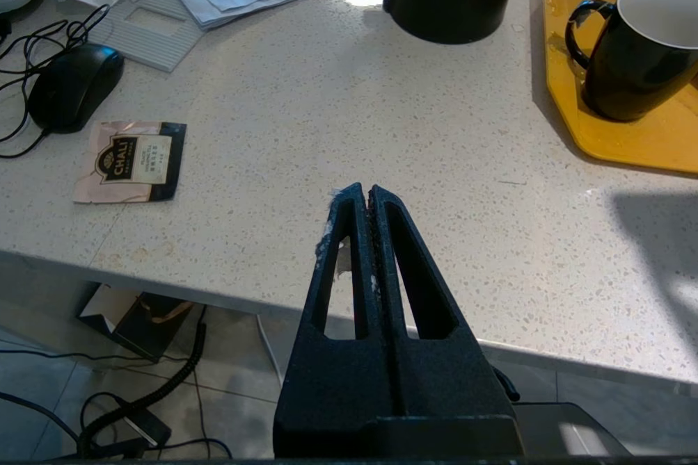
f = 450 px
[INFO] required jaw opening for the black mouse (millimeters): 69
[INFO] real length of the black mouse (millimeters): 111
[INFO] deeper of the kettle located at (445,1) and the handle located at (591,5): kettle
